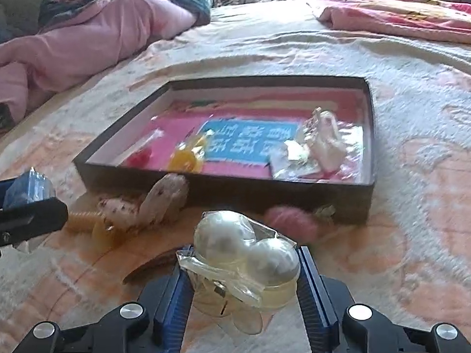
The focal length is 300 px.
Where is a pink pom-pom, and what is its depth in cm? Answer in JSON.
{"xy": [292, 222], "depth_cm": 19.7}
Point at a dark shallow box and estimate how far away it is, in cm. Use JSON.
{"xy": [349, 200], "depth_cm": 20.8}
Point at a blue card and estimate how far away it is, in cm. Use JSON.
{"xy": [238, 140], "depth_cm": 33.4}
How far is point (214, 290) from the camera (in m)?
0.10
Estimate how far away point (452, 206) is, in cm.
20.7
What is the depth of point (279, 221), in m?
0.20
